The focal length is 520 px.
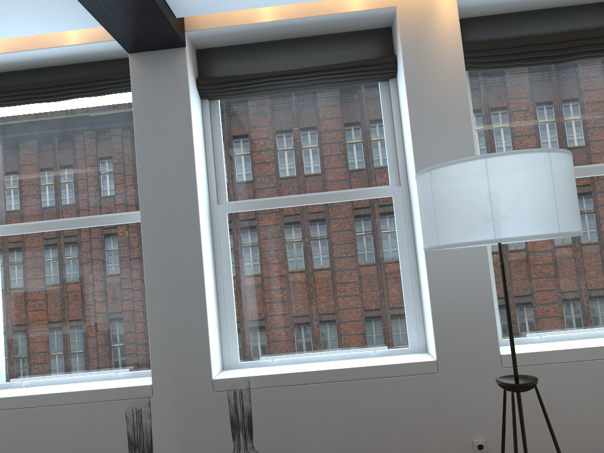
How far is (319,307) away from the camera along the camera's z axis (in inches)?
145

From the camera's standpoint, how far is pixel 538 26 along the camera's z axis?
3706 millimetres

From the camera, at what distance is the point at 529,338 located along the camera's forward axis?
11.8ft

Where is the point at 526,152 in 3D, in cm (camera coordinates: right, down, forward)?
(91, -30, 213)

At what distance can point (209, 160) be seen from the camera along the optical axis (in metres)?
3.81

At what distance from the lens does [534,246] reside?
11.9ft

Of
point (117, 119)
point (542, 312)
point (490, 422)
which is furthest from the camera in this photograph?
point (117, 119)

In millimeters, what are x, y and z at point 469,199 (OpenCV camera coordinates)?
(699, -112, 2187)

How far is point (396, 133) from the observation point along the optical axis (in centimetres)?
375

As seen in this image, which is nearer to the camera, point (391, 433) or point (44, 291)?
point (391, 433)

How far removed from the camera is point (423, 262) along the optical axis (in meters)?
3.41

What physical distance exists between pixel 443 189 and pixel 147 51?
2337 mm

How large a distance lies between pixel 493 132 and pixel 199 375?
2635 millimetres

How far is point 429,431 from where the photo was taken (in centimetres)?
327

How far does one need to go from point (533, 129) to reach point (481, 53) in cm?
66

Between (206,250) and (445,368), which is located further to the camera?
(206,250)

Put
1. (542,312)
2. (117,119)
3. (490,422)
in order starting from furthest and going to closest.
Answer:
(117,119) > (542,312) > (490,422)

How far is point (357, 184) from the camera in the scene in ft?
12.4

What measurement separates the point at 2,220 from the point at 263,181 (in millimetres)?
1977

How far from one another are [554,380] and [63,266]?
342 cm

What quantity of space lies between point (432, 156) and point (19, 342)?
3200mm

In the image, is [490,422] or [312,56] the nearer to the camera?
[490,422]

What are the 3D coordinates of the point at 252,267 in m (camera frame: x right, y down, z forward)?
(-0.36, 0.29, 3.74)
